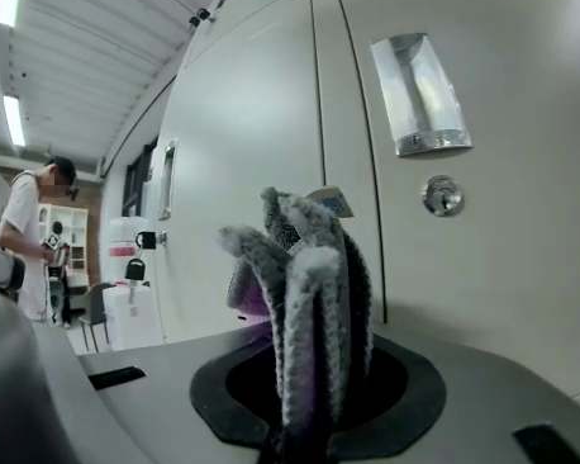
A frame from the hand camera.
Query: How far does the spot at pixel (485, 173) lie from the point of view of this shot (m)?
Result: approx. 0.063 m
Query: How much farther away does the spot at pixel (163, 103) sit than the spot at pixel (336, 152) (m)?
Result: approx. 1.633 m
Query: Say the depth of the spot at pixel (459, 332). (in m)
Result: approx. 0.068 m
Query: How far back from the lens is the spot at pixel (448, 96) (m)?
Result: approx. 0.071 m
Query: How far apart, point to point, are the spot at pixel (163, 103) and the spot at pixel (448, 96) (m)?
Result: approx. 2.639 m
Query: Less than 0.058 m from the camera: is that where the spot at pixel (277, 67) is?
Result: no
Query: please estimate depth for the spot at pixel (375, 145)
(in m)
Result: approx. 0.095 m
